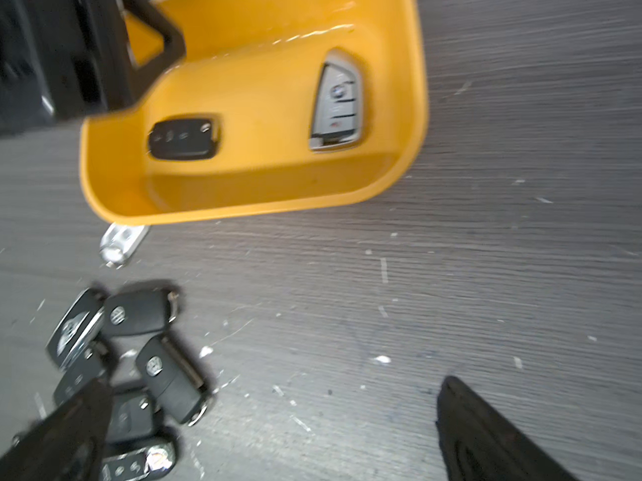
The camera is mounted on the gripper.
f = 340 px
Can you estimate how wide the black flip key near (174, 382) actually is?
roughly 4.0 cm
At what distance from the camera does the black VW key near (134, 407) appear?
27.0 cm from the camera.
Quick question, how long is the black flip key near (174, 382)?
Roughly 6.8 cm at its longest.
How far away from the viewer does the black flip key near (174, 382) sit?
The depth is 26.2 cm.
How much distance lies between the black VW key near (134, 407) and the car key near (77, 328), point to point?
Approximately 8.5 cm.
